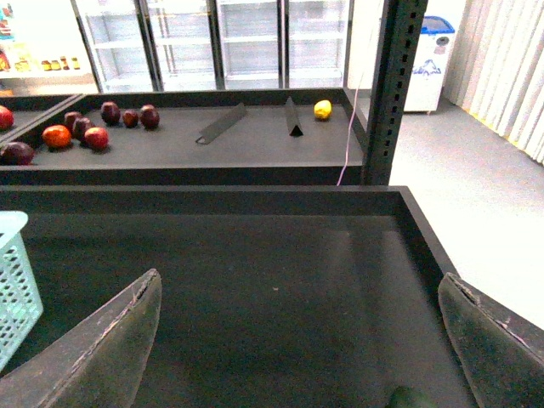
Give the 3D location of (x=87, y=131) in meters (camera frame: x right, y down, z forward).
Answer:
(-0.637, -0.265, 1.156)

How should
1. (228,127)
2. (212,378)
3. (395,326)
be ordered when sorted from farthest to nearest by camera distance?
(228,127), (395,326), (212,378)

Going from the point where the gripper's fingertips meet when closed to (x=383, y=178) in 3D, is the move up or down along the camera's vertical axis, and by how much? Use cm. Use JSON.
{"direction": "up", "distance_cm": 9.4}

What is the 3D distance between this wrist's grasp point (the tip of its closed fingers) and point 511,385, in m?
0.06

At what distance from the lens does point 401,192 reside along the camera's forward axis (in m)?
0.77

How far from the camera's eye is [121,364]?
7.7cm

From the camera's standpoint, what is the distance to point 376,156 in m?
0.77

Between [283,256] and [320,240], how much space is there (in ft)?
0.30

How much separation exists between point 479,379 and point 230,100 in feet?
4.97

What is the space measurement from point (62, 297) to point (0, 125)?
3.672ft

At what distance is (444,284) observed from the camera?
97mm

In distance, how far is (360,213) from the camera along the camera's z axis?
803 millimetres

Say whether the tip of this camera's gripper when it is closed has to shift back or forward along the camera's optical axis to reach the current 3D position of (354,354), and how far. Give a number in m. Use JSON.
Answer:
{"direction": "forward", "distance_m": 0.410}

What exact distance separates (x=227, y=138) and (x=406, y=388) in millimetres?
970

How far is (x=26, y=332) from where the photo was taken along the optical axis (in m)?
0.53

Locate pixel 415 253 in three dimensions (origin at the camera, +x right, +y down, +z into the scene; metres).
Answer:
(0.283, 0.090, 0.668)

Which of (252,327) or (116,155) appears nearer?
(252,327)

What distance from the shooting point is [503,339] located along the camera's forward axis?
75mm

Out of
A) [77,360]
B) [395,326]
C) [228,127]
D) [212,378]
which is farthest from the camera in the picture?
[228,127]

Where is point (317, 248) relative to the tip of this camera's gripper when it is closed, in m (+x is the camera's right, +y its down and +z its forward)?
(0.088, 0.063, 0.615)

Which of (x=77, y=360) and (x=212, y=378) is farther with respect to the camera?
(x=212, y=378)

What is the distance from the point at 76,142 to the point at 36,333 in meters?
0.87

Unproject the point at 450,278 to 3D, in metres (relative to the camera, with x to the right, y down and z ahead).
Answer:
(0.050, 0.020, 0.095)

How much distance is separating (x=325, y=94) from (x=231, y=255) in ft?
3.31

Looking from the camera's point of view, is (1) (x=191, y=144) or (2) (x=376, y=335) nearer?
(2) (x=376, y=335)

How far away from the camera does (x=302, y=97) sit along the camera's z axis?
1469 millimetres

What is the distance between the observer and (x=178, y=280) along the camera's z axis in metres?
0.65
